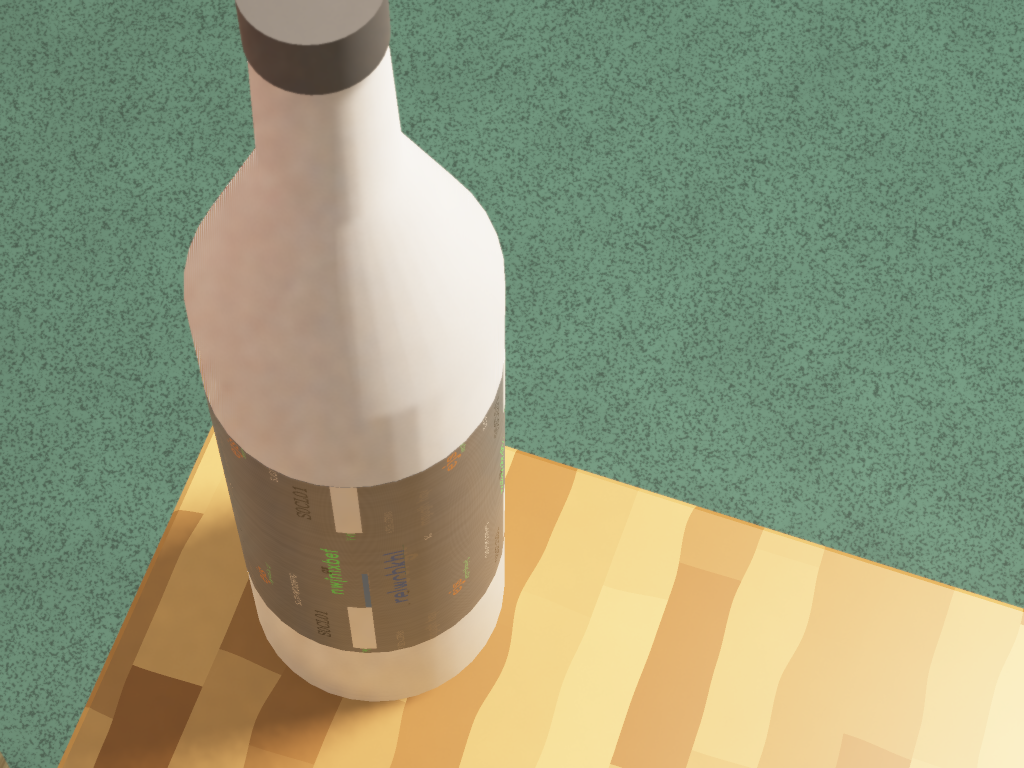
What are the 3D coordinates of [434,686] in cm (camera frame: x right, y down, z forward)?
(-2.3, 9.0, 72.2)

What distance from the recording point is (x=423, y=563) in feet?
2.097

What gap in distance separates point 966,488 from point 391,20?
50.3 centimetres

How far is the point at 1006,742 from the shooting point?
71.6cm

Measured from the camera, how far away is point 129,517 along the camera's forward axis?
1479mm

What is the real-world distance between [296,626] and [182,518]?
81mm

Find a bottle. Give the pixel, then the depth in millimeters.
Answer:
(353,365), 547 millimeters

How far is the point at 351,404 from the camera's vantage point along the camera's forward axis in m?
0.554

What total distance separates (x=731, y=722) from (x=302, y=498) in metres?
0.183

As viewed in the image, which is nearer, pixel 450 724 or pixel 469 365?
pixel 469 365

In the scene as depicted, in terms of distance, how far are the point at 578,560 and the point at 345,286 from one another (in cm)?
23.1

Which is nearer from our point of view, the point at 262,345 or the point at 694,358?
the point at 262,345

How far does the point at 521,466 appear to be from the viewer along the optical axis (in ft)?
2.485

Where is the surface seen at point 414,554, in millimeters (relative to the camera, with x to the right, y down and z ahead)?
(-25, 44, 632)

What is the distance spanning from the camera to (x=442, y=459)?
592 millimetres

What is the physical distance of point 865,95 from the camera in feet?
5.327

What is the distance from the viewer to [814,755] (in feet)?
2.344

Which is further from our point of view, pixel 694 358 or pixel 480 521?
pixel 694 358
